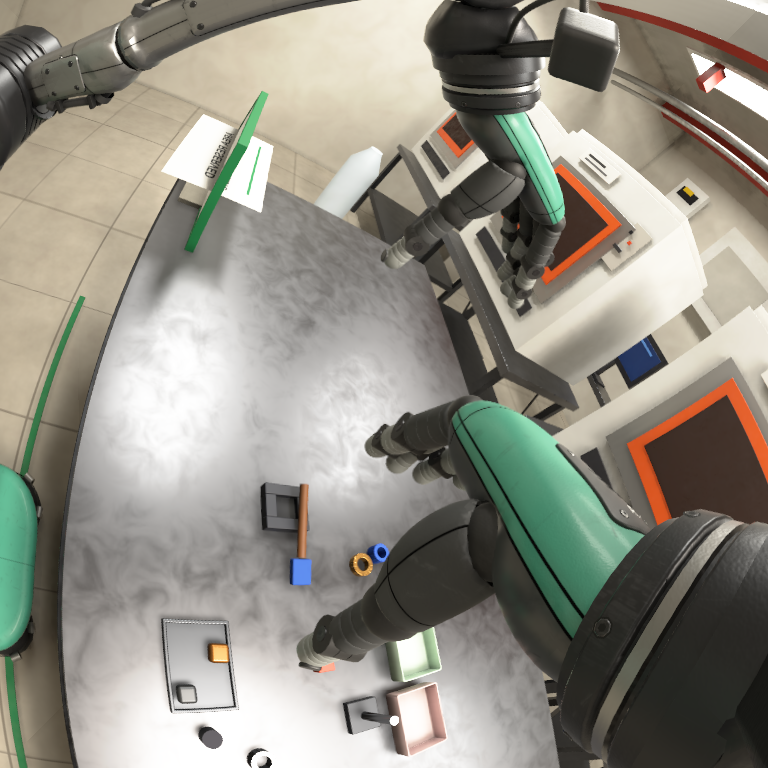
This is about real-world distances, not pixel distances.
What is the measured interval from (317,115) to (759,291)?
16.609 ft

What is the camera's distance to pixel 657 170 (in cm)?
395.6

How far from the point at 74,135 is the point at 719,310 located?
603.0 cm

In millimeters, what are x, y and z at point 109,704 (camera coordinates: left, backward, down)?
(353, -287, 412)

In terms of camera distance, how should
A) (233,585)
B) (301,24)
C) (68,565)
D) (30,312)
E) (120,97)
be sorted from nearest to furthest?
1. (68,565)
2. (233,585)
3. (30,312)
4. (120,97)
5. (301,24)

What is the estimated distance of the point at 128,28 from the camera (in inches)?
4.55

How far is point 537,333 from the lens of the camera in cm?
172.2

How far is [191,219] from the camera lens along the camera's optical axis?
2.819 ft

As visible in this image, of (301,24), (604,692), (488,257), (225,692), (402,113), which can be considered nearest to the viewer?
(604,692)

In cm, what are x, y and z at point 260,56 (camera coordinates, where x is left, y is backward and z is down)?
(119.2, -268.5, -316.1)

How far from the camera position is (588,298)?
154.8cm

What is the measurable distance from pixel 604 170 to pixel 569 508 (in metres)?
2.118

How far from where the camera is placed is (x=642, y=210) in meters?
1.368

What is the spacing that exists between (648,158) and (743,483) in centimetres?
543.6

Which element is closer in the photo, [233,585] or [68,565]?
[68,565]

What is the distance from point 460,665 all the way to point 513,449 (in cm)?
82.0

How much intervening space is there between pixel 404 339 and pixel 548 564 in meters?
1.145

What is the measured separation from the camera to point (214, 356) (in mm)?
712

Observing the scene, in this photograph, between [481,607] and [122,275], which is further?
[122,275]

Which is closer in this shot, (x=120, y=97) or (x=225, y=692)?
(x=225, y=692)

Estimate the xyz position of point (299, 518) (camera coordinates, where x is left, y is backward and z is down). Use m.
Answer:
(0.140, -0.608, 0.223)

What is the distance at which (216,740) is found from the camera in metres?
0.328

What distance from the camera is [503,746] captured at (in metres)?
0.584
